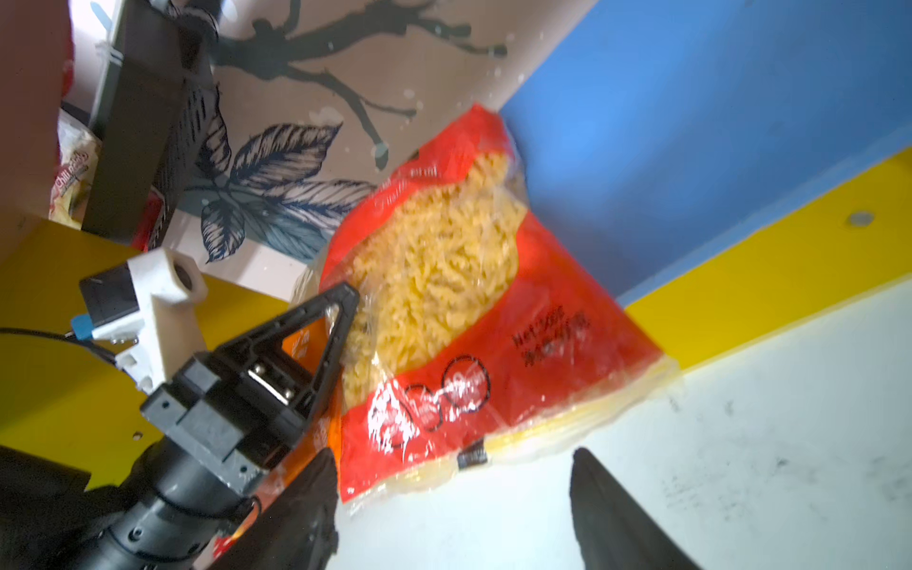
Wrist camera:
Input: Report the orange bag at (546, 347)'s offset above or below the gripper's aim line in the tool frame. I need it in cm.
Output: 1.3 cm up
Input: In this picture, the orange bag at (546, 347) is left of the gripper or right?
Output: right
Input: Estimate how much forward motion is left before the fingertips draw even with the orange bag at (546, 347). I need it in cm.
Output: about 3.4 cm
